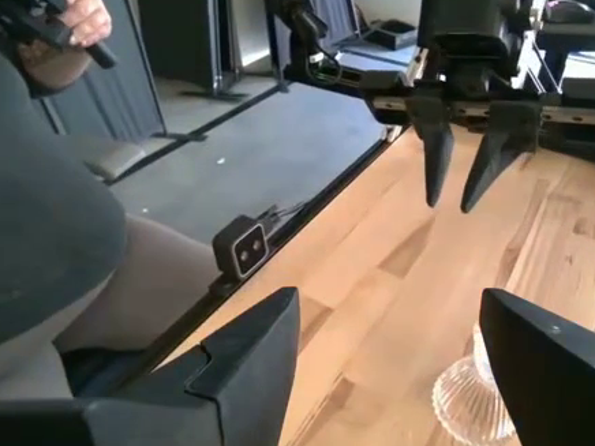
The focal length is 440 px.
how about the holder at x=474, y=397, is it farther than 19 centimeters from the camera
yes
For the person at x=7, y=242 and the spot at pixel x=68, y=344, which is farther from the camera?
the spot at pixel x=68, y=344
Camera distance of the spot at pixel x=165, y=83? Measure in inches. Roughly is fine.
113 inches
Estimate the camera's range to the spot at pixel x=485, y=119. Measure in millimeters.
303 millimeters
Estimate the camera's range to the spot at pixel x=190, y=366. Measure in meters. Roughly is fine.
0.07 meters
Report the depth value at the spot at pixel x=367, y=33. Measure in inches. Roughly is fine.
133 inches
